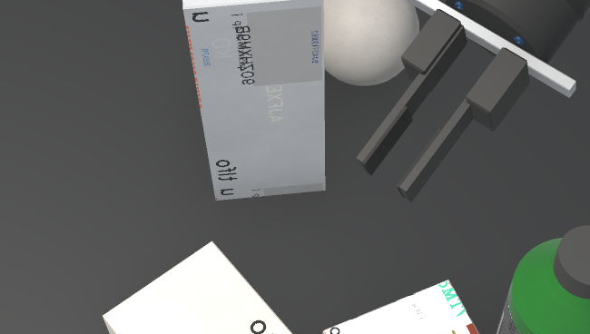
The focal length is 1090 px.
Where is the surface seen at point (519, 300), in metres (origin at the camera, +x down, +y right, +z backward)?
(0.062, 0.103, -0.498)

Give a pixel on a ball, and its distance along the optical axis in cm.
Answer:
(367, 29), 62.5 cm

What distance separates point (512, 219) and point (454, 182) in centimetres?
4.0

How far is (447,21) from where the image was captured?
0.52 meters

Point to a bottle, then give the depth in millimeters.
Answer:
(567,316), 481 millimeters

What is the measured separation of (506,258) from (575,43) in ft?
0.55

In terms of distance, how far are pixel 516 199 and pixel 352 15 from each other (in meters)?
0.14

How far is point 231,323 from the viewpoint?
559 millimetres

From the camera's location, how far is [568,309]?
0.48 m

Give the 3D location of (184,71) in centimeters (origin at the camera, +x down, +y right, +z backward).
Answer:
(-6.0, -7.0, -68.8)

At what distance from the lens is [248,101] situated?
0.56 m

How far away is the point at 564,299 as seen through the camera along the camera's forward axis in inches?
18.88

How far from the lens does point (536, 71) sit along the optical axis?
0.51 m

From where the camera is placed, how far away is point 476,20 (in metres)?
0.52

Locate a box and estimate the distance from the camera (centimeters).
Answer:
[259, 73], 53.9 centimeters

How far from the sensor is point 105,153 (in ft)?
2.15

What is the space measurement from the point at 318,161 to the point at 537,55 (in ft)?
0.49
